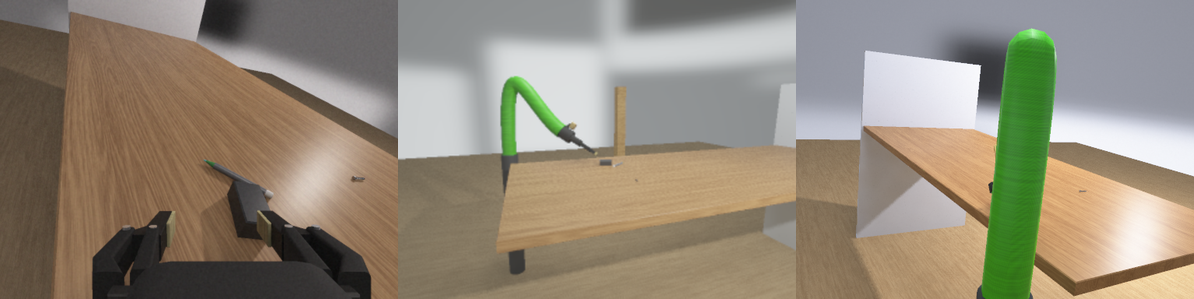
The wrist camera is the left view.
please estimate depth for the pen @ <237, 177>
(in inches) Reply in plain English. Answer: The distance from the camera to the pen @ <237, 177> is 11.2 in.
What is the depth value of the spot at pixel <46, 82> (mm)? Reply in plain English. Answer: The distance between the lens and the spot at pixel <46, 82> is 1932 mm.
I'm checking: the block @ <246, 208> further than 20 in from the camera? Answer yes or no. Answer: No.
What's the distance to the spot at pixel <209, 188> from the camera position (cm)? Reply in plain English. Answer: The spot at pixel <209, 188> lies at roughly 26.3 cm from the camera.
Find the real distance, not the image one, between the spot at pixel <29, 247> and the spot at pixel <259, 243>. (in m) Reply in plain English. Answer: Between the spot at pixel <29, 247> and the spot at pixel <259, 243>, the distance is 0.931 m.
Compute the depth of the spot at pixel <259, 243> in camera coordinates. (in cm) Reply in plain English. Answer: From the viewpoint of this photo, the spot at pixel <259, 243> is 21.5 cm away.
